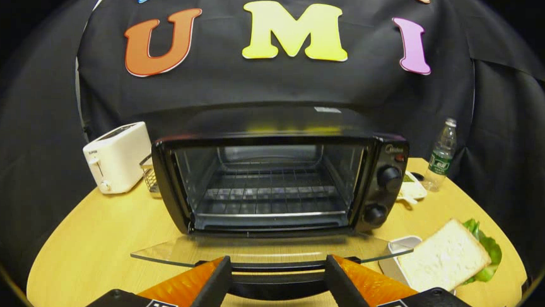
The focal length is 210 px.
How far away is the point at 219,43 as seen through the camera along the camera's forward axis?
1.666 ft

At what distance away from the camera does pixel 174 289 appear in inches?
3.12

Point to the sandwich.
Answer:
[447, 260]

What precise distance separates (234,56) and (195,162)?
0.41 m

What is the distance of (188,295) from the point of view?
0.249 ft

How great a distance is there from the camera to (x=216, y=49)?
0.52 m

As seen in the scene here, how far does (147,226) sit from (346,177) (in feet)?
1.23

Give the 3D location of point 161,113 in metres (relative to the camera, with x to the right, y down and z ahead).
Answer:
(-0.356, -0.159, 0.573)

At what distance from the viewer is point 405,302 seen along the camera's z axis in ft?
0.17

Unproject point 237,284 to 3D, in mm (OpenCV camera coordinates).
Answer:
(-28, 109, 118)

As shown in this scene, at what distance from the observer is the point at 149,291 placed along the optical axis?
0.231ft

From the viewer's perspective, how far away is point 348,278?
94mm

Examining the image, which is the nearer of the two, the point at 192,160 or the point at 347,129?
the point at 347,129

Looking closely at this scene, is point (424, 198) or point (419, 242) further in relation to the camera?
point (424, 198)

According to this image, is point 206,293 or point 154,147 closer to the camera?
point 206,293

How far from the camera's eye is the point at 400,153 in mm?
216

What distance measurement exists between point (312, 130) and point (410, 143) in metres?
0.63

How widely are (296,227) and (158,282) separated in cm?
23.6

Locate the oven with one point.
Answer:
(271,181)
